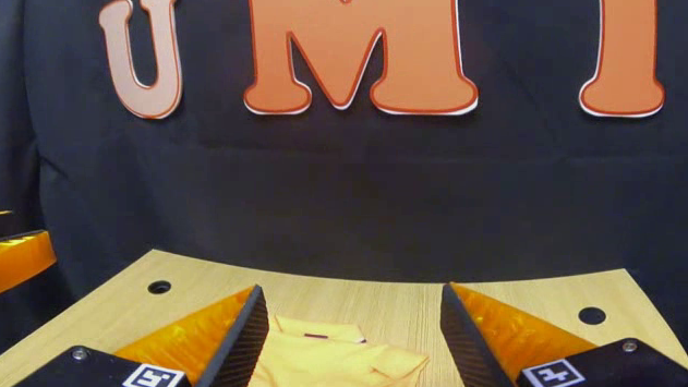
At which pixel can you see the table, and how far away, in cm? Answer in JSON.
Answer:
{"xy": [97, 316], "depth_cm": 50.2}

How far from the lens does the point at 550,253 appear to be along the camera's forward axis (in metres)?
0.536

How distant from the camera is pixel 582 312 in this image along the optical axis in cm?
46.1

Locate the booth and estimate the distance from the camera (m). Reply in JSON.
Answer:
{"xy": [365, 181], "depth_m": 0.546}

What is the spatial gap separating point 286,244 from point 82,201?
1.806 feet

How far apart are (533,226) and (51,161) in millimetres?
1051

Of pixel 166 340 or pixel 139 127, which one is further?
pixel 139 127

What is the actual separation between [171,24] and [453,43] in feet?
1.531

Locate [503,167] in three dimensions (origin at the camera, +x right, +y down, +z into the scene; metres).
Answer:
(0.235, -0.038, 0.477)

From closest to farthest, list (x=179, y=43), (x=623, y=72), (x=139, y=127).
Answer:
(x=623, y=72) → (x=179, y=43) → (x=139, y=127)

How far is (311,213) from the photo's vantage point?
605 millimetres

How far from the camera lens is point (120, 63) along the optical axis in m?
0.552

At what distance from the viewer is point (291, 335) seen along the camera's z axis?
516 mm

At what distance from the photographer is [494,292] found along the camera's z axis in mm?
572

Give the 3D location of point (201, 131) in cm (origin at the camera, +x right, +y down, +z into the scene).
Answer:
(-25.5, -11.9, 57.7)

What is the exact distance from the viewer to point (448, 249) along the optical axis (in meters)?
0.578

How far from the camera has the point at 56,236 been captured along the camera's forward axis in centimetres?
67.0

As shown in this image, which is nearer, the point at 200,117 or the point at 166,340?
the point at 166,340

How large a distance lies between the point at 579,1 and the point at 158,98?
28.36 inches
